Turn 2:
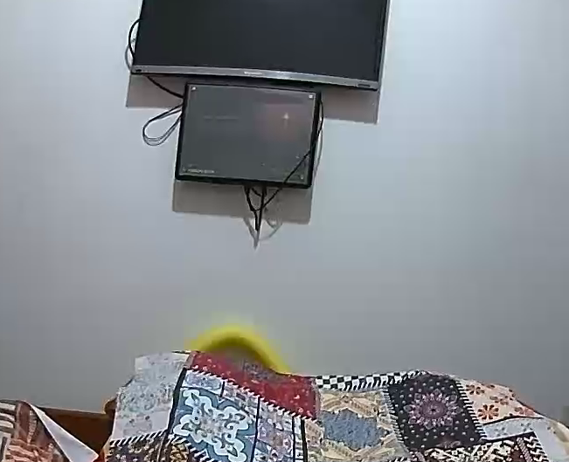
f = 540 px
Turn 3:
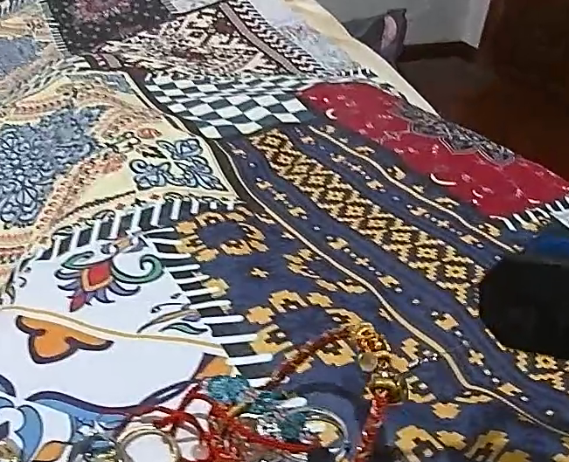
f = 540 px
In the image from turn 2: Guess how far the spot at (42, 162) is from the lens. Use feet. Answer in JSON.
{"result_ft": 5.3}

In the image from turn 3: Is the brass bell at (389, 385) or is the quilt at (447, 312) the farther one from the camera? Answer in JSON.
{"result": "quilt"}

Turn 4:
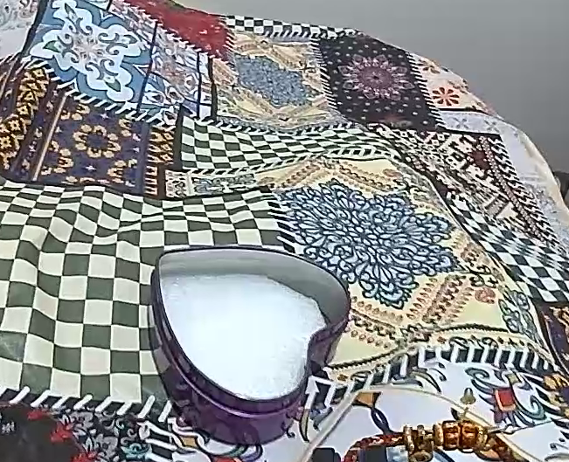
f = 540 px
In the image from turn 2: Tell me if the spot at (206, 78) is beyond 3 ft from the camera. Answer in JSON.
{"result": true}

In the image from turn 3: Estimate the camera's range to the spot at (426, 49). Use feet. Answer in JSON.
{"result_ft": 6.9}

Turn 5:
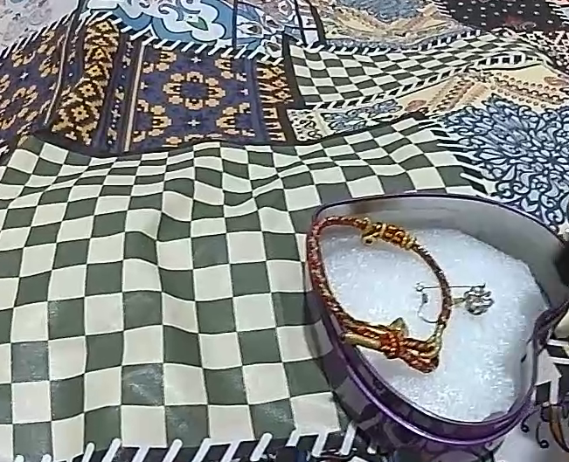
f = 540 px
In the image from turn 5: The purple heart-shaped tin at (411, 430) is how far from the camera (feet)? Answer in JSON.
{"result_ft": 0.5}

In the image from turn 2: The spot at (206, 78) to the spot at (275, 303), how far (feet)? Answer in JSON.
{"result_ft": 2.4}

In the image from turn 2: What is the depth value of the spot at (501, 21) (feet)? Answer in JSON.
{"result_ft": 5.3}

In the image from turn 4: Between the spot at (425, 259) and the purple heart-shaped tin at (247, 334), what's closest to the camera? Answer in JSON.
{"result": "purple heart-shaped tin at (247, 334)"}

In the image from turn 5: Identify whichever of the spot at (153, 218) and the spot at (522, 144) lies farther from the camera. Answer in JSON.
{"result": "spot at (522, 144)"}

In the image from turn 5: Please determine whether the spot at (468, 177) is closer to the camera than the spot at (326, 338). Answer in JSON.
{"result": false}

